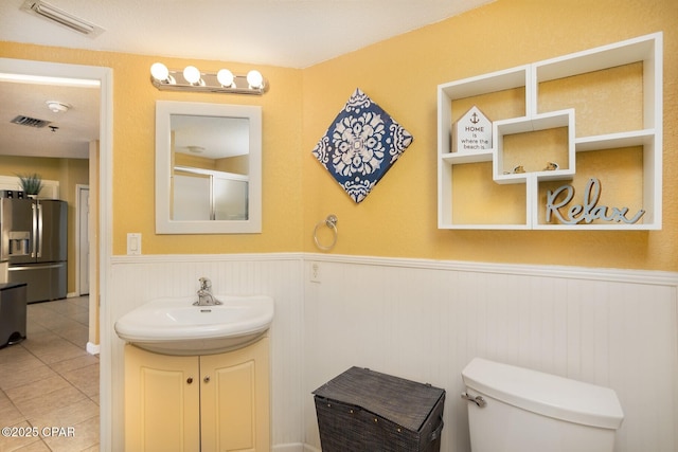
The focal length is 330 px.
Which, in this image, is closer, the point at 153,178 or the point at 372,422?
the point at 372,422

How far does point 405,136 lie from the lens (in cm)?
159

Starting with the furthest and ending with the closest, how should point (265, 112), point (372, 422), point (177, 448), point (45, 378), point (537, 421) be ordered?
point (45, 378), point (265, 112), point (177, 448), point (372, 422), point (537, 421)

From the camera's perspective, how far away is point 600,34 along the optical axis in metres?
1.19

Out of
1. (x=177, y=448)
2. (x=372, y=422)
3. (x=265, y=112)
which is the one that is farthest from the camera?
(x=265, y=112)

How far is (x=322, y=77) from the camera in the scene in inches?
73.5

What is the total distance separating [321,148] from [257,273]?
30.7 inches

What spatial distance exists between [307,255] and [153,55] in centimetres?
136

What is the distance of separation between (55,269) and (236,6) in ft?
19.3

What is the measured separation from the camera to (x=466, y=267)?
4.68 feet

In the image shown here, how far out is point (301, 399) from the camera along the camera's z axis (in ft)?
6.18

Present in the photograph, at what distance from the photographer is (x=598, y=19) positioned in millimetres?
1196

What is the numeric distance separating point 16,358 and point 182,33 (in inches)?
140

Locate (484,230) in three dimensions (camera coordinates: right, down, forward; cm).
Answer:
(61, 2, 140)

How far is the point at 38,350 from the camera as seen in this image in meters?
3.36

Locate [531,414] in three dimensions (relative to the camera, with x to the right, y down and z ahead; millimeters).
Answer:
(596, 585, 1034)

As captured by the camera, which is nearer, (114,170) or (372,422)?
(372,422)

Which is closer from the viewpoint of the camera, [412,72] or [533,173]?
[533,173]

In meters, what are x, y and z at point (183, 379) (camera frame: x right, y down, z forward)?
(-0.72, 0.71, 1.54)

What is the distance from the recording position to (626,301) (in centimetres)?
114

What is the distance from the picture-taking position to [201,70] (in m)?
1.83

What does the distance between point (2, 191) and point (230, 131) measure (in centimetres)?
519

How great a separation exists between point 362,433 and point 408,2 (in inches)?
67.8
